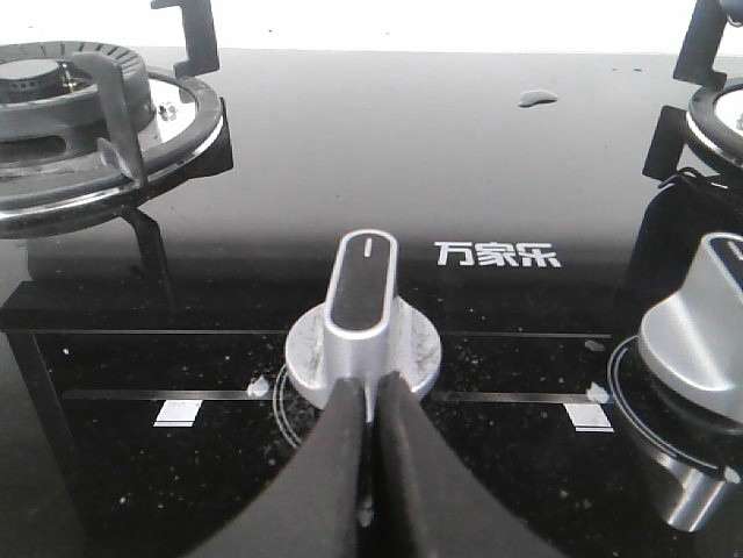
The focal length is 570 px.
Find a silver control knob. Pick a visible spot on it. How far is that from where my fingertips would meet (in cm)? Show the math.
Where the fingertips would meet: pixel (370, 418), depth ≈ 11.6 cm
Silver control knob: pixel (365, 334), depth ≈ 12.9 cm
Forward = object depth - fingertip depth = 12.9 - 11.6 = 1.3 cm
Right of the fingertips ≈ -0.1 cm
Down from the fingertips ≈ -1.5 cm
Distance = √(forward² + right² + down²) = √(1.3² + (-0.1)² + (-1.5)²) = 2.0 cm
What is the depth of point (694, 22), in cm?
34.2
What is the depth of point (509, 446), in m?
0.153
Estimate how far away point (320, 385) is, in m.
0.142
